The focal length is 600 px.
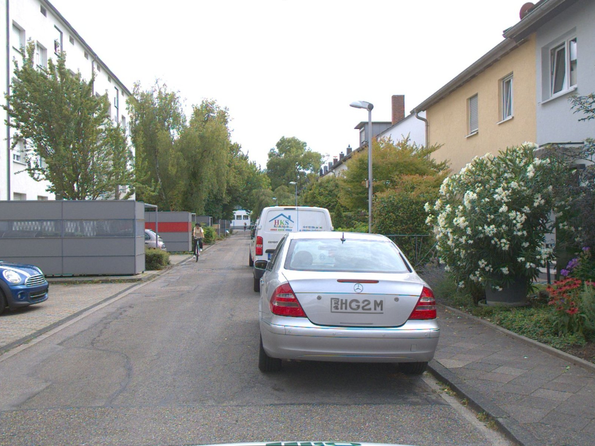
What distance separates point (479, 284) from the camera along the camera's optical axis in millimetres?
10927

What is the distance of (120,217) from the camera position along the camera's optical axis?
61.3 feet

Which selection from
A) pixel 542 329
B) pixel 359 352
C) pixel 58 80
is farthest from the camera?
pixel 58 80

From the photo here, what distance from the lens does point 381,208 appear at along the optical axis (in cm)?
1540

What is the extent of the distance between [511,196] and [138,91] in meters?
45.2

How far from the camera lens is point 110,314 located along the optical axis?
425 inches

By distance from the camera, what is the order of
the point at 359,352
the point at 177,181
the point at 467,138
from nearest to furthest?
the point at 359,352
the point at 467,138
the point at 177,181

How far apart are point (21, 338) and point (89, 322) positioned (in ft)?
5.43

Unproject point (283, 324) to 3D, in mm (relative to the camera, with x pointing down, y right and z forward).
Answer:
(871, -127, 5426)

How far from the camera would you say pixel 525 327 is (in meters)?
7.95

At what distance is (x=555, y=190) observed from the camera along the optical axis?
346 inches

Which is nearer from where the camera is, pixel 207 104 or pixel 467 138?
pixel 467 138

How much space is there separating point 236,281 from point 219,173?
35693 millimetres

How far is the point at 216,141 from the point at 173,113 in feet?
14.0

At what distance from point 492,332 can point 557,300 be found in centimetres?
103

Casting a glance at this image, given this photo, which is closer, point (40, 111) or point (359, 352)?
point (359, 352)

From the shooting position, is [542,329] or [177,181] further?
[177,181]

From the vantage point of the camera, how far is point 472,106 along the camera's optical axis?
20028 mm

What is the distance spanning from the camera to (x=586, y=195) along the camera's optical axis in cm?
787

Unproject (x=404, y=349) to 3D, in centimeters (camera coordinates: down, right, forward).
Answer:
(109, 96, 543)

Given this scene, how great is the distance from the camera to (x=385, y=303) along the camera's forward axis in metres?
5.48

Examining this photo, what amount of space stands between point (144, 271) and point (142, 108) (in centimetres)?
3232

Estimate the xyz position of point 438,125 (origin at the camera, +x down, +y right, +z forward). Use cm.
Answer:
(-357, 543, 2330)
